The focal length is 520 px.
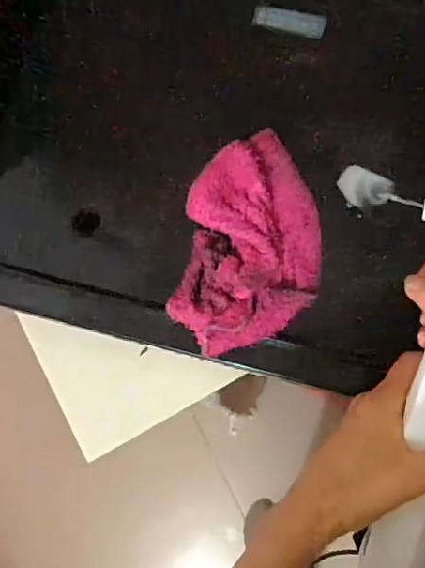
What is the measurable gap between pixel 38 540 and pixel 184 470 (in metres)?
0.492

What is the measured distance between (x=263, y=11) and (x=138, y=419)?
14.74 inches

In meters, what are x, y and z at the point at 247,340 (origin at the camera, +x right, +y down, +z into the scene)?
(0.026, 0.042, 0.388)

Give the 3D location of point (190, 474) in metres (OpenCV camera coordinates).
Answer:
(-0.070, 0.635, 1.739)

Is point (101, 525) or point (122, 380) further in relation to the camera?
point (101, 525)

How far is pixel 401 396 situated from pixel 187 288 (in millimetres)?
177

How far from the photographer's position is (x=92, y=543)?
5.474ft

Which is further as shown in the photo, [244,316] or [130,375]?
[130,375]

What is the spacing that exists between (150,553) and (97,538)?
0.579 ft

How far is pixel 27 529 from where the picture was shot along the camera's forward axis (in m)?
1.683

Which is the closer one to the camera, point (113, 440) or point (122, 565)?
point (113, 440)

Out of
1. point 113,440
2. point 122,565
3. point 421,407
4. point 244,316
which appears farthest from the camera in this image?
point 122,565

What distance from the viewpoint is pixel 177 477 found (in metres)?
1.739

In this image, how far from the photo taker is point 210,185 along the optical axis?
0.410 meters

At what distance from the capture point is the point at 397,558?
0.313 metres

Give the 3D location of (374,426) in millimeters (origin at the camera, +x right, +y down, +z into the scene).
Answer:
(99, 87, 310)

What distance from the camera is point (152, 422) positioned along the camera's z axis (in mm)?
487

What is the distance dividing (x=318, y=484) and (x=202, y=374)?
0.195 m

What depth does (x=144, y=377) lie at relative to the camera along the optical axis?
0.493 meters

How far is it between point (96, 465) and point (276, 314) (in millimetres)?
1522

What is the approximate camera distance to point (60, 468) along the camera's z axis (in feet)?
5.687

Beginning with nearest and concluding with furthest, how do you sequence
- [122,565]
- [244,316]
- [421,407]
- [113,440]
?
[421,407]
[244,316]
[113,440]
[122,565]

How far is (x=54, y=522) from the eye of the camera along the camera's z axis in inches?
66.43
